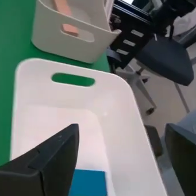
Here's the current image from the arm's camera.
### Estimate how far the blue block at <88, 184> sits to the left or right of the gripper tips.
Options: left 27 mm | right 27 mm
left 27 mm

### Is the white tray at <120, 107> beyond where the jaws end up after a 230 mm advance along their pointing direction?
Options: Yes | No
No

### Tell me the distance between the camera and the blue block at <88, 184>.
Options: 198 mm | 94 mm | 44 mm | 21 mm
198 mm

### Relative to the claw's center line in the wrist camera, how far up or down is the blue block at <88, 184>?
Options: down 95 mm | up 95 mm
down 95 mm

